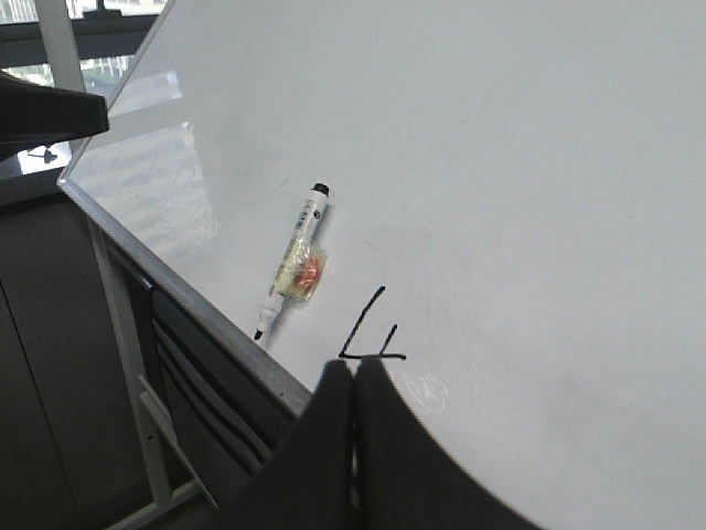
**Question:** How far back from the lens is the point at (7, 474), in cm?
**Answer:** Approximately 100.8 centimeters.

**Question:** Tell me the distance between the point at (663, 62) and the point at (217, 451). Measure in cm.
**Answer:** Approximately 60.6 centimeters.

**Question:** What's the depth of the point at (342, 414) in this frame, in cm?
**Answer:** Approximately 8.8 centimeters.

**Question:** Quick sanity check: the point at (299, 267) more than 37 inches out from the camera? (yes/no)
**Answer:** No.

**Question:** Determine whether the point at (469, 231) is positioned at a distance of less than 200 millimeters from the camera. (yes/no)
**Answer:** No.

